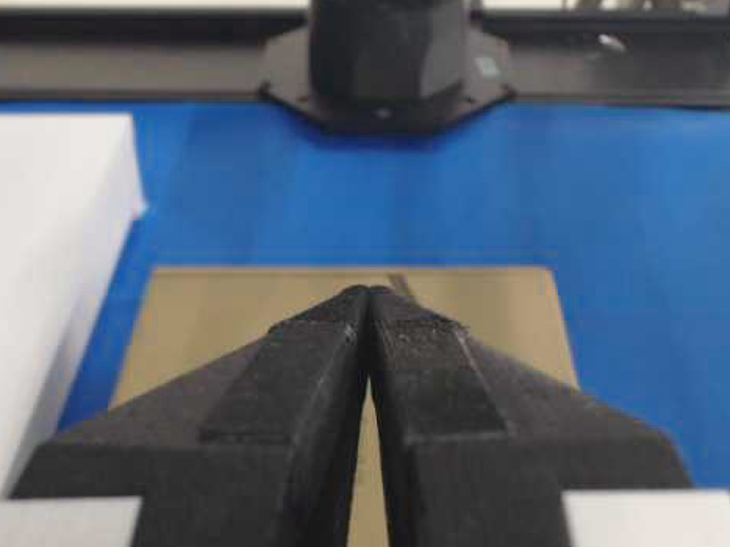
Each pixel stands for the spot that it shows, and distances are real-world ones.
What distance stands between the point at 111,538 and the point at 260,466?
15mm

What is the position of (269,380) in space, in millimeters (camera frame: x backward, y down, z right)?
(-115, 12, -11)

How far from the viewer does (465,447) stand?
0.09 metres

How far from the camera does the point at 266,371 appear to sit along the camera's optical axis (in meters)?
0.12

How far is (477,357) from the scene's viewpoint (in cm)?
12.0

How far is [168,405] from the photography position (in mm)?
106

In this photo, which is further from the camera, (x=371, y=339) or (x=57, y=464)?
(x=371, y=339)

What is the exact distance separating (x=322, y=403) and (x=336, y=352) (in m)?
0.01

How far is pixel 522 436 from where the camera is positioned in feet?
0.31

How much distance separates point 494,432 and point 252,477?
25 mm

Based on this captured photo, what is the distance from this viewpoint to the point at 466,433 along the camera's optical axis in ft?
0.31

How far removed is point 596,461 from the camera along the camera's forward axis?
8.9cm

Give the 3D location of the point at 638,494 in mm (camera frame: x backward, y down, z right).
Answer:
(-84, 19, 23)

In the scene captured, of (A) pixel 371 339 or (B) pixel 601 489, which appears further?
(A) pixel 371 339

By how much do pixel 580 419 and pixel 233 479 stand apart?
3.4cm

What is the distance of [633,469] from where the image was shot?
0.09 metres
